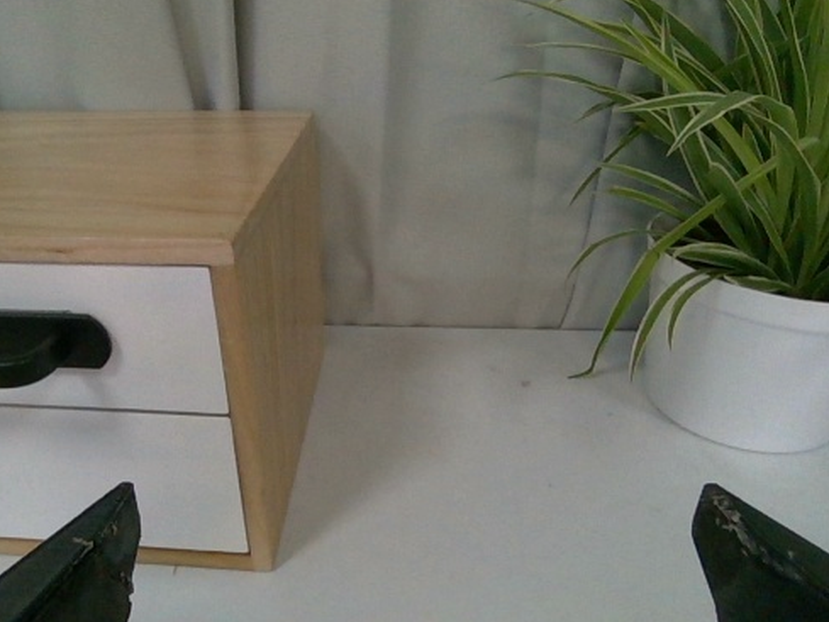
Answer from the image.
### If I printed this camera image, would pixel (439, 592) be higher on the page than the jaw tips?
no

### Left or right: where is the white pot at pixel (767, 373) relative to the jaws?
right

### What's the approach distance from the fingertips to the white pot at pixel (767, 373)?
30.6 cm

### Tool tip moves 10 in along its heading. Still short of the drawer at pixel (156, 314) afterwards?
no

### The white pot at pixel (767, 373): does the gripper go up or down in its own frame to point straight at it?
down

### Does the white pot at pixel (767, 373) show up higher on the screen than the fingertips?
yes

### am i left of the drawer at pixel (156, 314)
no

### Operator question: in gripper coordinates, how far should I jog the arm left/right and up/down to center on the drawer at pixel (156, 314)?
left: 9.6 cm, down: 7.0 cm

